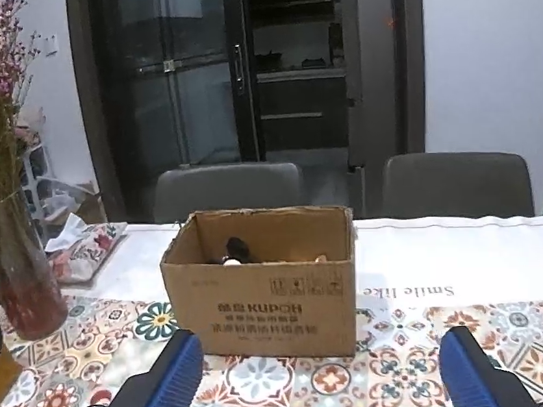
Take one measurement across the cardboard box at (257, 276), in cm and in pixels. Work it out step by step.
True span ≈ 20.5 cm
Opposite edges: (257, 209), (258, 355)
Span in the image = √((258 - 257)² + (355 - 209)²) = 146 px
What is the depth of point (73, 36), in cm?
144.2
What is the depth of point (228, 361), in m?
0.504
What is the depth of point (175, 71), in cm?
162.6
